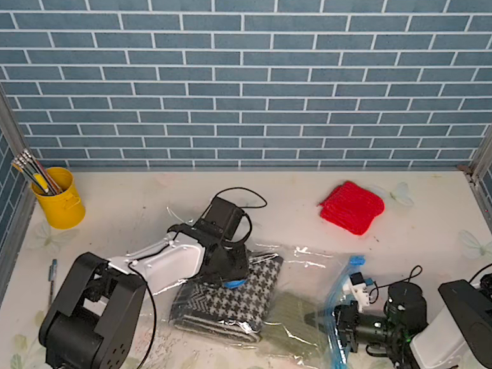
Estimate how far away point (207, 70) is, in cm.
103.6
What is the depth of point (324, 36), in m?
0.982
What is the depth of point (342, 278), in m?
0.942
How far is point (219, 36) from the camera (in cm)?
97.7
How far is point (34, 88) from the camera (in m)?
1.075
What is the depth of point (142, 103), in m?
1.102
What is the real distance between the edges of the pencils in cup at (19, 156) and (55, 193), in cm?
10.9
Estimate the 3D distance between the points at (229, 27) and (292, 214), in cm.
45.3
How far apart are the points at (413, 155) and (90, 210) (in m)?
0.850
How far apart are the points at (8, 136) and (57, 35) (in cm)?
31.1
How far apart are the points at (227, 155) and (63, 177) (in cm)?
41.3
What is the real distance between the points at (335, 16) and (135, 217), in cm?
63.2
